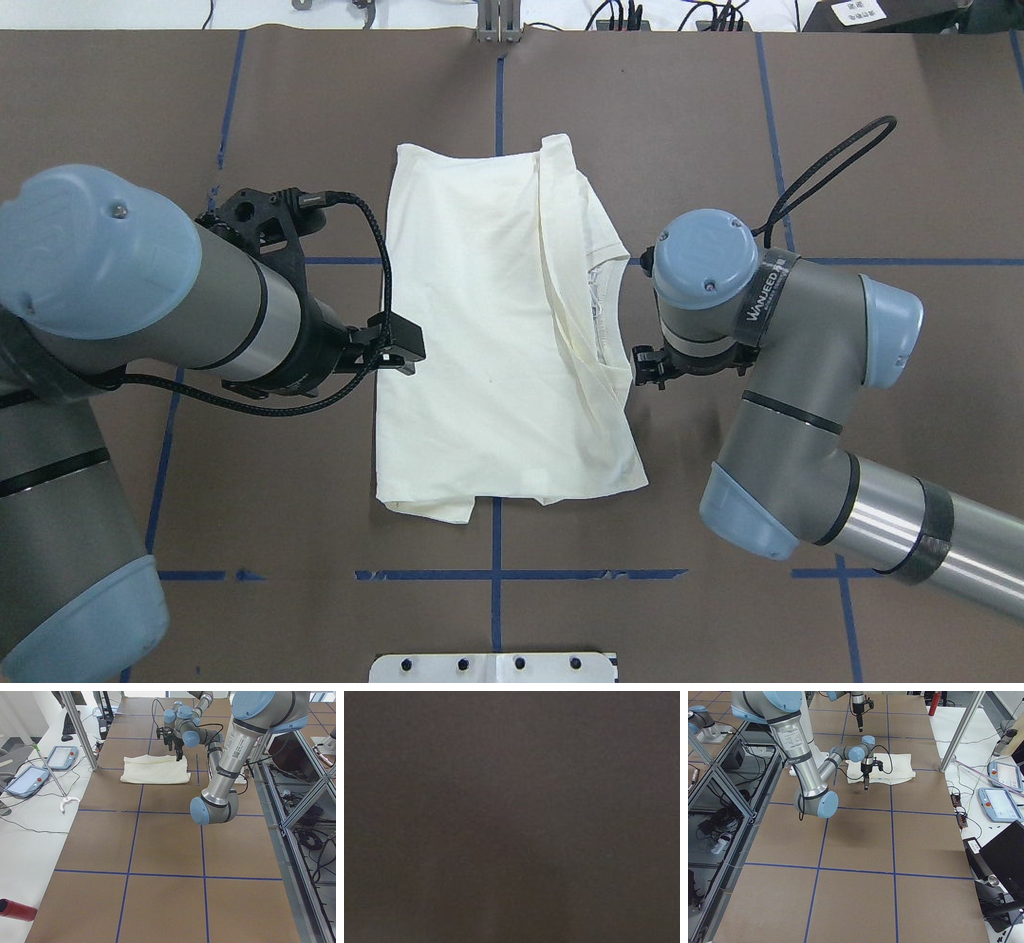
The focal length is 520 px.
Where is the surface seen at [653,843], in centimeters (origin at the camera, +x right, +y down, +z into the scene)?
(5.3, 1.0, 20.0)

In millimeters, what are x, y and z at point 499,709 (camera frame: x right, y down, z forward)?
(-4, -37, 180)

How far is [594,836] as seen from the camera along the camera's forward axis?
19.3cm

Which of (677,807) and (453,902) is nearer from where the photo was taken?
(453,902)

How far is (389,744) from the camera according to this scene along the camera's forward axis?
16.9 cm

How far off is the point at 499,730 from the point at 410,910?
0.226ft

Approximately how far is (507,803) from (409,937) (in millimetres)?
57

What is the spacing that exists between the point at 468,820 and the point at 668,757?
3.18 inches

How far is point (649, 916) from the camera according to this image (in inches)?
7.90

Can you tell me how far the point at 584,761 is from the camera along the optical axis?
191 mm

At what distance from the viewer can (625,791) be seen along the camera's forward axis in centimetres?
19.6

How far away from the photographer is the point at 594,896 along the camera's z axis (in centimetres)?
19.3

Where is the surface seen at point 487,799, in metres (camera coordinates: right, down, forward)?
(-0.009, -0.006, 0.180)

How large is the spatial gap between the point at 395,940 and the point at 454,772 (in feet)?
0.196

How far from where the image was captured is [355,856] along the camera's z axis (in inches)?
6.56

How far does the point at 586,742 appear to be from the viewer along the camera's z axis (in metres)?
0.191

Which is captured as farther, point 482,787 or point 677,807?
point 677,807

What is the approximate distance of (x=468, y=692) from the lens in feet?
0.579

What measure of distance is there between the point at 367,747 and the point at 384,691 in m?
0.019

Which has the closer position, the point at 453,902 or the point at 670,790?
the point at 453,902

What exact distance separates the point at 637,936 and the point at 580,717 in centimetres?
8.5
